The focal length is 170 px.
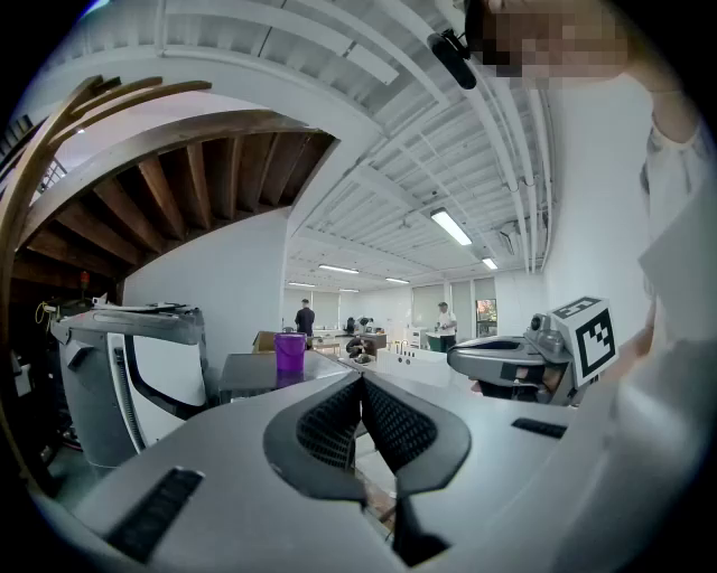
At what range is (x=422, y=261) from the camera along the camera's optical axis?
4.438m

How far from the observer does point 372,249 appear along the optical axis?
3.771 meters

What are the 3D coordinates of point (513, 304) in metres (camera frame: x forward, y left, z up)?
(3.854, -4.489, -0.519)

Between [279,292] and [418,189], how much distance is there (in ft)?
7.099

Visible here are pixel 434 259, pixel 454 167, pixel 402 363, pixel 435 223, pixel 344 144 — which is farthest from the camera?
pixel 434 259

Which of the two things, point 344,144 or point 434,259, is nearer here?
point 344,144

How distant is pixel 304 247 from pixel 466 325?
5.207m

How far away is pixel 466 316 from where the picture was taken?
4752 mm

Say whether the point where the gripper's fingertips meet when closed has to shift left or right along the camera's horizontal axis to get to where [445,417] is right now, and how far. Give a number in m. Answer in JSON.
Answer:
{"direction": "right", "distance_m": 0.026}

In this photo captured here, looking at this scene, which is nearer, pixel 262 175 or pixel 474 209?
pixel 262 175

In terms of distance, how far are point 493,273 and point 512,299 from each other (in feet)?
3.139

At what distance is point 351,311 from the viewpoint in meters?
5.869

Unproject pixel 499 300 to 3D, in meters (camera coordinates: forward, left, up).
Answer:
(4.155, -4.176, -0.400)

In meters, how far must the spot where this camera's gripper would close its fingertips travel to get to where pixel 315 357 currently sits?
1.042

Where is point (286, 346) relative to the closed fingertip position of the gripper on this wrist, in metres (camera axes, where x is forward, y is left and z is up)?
(0.647, 0.356, -0.235)

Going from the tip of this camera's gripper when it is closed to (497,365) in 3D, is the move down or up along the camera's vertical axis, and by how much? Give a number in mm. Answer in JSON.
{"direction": "down", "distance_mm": 25}

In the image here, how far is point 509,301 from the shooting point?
3.950m

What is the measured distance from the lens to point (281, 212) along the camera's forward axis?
2034mm

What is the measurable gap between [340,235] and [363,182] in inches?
67.71

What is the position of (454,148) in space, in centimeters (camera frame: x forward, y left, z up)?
(116.6, -88.2, 128.0)

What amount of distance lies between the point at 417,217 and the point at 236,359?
244.3cm

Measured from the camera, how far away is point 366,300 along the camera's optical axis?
5953 millimetres

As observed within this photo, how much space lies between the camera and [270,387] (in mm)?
541

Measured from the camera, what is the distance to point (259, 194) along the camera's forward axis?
146.2 centimetres

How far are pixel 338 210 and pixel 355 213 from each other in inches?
10.09

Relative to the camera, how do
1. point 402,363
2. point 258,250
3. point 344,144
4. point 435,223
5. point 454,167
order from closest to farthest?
1. point 344,144
2. point 454,167
3. point 258,250
4. point 435,223
5. point 402,363

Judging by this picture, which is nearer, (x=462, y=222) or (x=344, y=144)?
(x=344, y=144)
